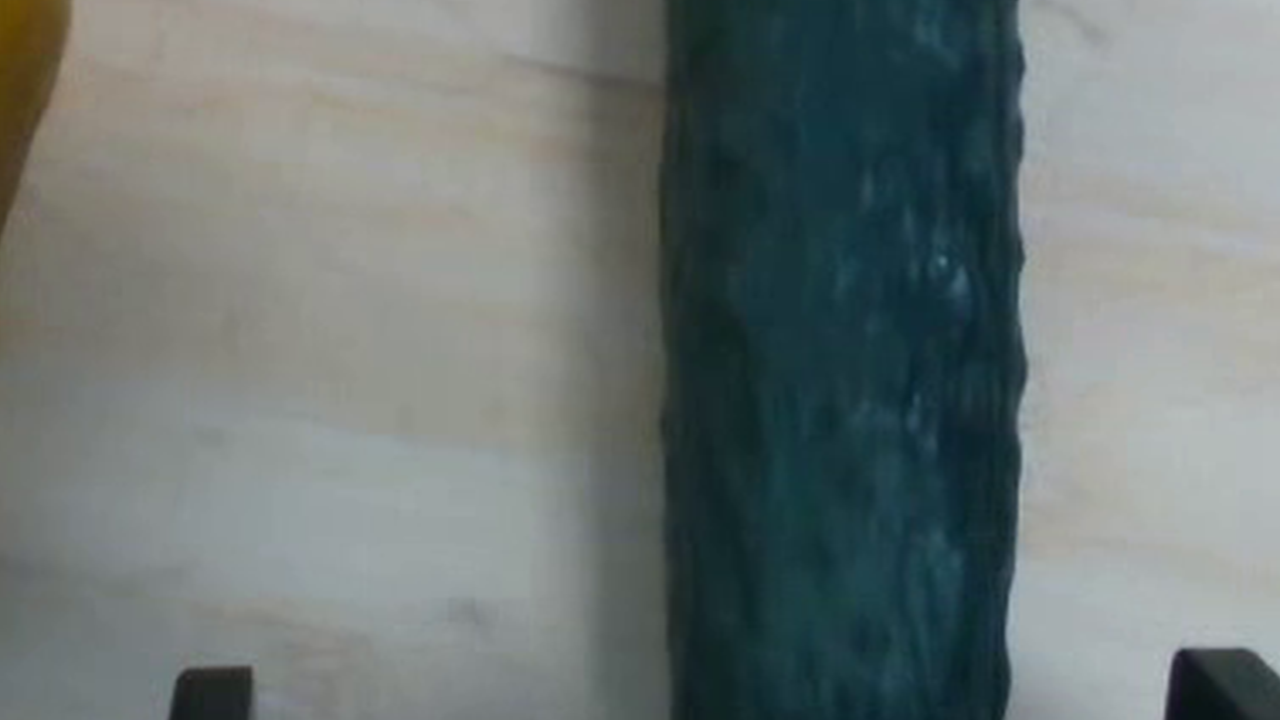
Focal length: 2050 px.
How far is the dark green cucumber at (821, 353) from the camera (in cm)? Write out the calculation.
True span ≈ 3.6 cm
Opposite edges: (670, 357), (1020, 349)
Apparent span = √((1020 − 670)² + (357 − 349)²) = 350 px
Distance = focal length × true span ÷ apparent span = 2050 × 3.6 ÷ 350 = 21.1 cm
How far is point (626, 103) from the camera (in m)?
0.255
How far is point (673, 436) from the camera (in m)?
0.222
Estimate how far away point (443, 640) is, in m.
0.244
